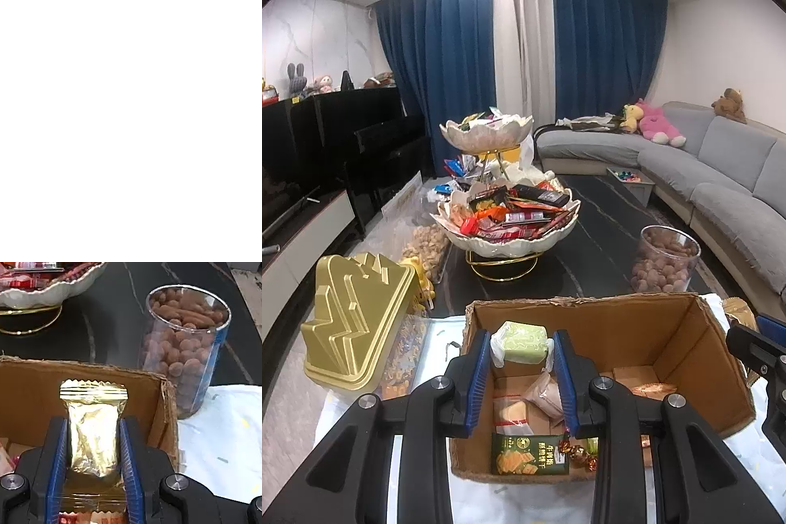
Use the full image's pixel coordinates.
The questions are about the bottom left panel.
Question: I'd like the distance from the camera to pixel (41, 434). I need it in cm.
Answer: 31.5 cm, roughly.

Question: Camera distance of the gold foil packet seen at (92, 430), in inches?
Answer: I'd say 4.8 in.

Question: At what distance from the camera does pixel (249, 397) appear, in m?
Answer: Estimated at 0.414 m.

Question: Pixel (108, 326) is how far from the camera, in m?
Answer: Maybe 0.503 m.

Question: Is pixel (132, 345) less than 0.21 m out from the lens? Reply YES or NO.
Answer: NO

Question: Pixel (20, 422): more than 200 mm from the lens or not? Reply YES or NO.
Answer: YES

